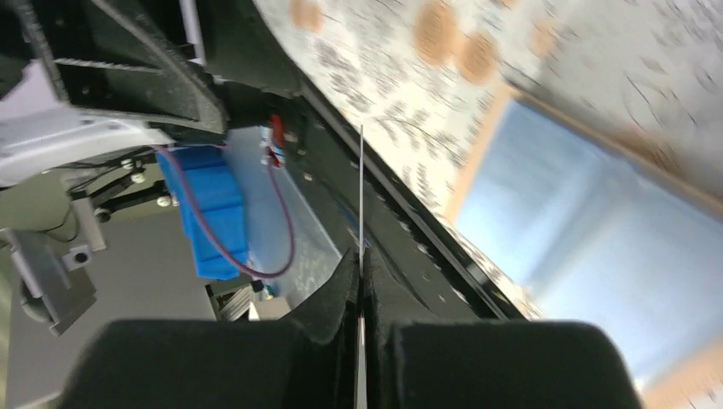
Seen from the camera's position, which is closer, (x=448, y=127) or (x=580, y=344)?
(x=580, y=344)

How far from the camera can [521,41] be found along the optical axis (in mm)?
194

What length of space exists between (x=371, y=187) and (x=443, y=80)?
133 mm

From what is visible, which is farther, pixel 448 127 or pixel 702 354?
pixel 448 127

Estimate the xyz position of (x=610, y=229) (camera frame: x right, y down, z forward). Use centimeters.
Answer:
(11.7, 1.0, 17.4)

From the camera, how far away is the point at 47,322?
604mm

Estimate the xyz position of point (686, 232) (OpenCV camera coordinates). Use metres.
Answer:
(0.132, 0.010, 0.150)

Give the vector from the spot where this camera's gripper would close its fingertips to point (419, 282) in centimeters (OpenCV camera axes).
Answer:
(4.8, 4.6, 17.4)

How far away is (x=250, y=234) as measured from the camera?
32.29 inches

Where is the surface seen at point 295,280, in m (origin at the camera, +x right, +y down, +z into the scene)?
(-0.115, 0.120, 0.612)

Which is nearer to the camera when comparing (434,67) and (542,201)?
(542,201)

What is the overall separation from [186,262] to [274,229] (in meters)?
2.01

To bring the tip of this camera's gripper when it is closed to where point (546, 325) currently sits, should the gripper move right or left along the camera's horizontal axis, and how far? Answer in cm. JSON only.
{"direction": "right", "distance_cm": 1.8}

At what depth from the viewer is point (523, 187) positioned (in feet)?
0.68

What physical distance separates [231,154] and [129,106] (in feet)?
2.10

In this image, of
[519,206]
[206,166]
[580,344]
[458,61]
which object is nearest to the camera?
[580,344]

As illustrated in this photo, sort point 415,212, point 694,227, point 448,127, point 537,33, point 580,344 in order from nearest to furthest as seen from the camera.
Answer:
point 580,344
point 694,227
point 537,33
point 448,127
point 415,212

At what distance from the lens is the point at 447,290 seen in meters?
0.29

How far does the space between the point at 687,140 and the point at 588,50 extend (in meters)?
0.06

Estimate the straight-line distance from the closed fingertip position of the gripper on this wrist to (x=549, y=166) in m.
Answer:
0.12

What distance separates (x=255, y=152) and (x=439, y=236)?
44.6 centimetres

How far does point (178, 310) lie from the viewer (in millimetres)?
2172

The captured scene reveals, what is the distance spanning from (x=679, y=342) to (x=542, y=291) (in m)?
0.06

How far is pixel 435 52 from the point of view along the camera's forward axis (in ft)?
0.81

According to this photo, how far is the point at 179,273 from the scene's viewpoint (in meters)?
2.31

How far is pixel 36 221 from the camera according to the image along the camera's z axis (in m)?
0.73

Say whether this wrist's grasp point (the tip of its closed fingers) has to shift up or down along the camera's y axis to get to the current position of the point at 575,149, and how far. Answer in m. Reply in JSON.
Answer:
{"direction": "up", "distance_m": 0.047}
